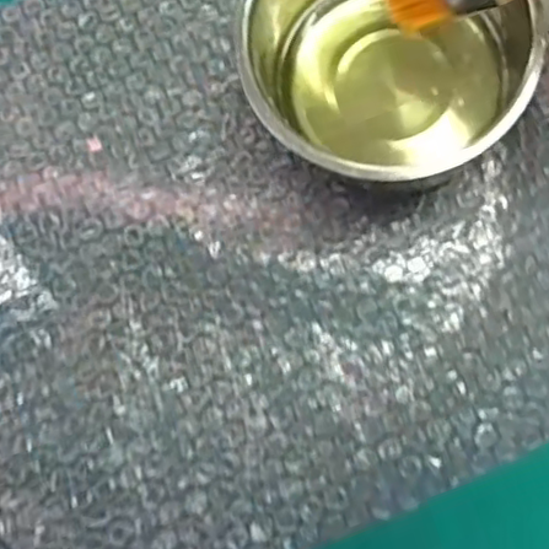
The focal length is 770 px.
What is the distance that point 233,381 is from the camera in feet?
1.174

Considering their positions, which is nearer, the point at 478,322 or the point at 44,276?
the point at 478,322

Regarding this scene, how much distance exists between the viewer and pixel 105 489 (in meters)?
0.360

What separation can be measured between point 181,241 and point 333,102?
0.095 meters

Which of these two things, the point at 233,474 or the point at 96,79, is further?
the point at 96,79

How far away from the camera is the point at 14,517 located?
0.365m

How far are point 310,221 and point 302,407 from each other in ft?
0.269

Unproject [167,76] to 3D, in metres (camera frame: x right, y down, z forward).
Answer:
(-0.052, -0.099, 0.384)

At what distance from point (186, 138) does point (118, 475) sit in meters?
0.154

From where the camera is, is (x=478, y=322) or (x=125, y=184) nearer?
(x=478, y=322)

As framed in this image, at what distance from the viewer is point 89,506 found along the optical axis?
36.1 centimetres

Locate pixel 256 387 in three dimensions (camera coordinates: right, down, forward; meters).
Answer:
(-0.006, 0.049, 0.356)

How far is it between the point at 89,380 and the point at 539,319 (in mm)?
202

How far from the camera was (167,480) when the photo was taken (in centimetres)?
35.6

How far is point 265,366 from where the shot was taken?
35.7cm

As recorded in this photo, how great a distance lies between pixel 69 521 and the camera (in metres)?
0.361

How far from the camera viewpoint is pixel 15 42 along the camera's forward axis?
0.399 metres

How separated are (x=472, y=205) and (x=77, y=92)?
0.201 m

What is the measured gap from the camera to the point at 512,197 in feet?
1.119

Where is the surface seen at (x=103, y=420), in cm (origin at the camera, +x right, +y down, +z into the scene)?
(-7.2, 6.2, 36.5)

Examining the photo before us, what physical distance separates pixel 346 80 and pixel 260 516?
0.646 feet
